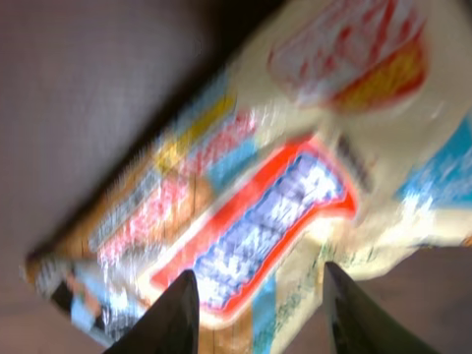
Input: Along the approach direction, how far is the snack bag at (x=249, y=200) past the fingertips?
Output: 3.2 centimetres
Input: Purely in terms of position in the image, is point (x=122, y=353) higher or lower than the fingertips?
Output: lower
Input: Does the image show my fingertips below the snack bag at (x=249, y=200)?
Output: yes
